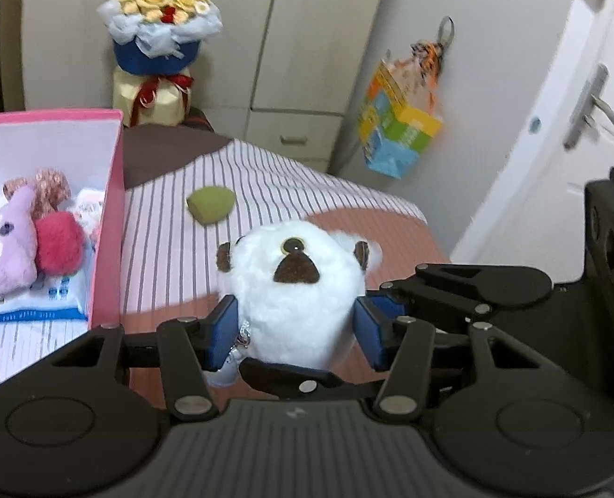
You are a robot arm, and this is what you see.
Question: Camera-to-spot at (493, 218) range?
Answer: About 71.4 cm.

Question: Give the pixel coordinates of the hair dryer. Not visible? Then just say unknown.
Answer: unknown

Question: Where in the image can you see the striped bedspread? Not visible? Then just say unknown.
Answer: (271, 187)

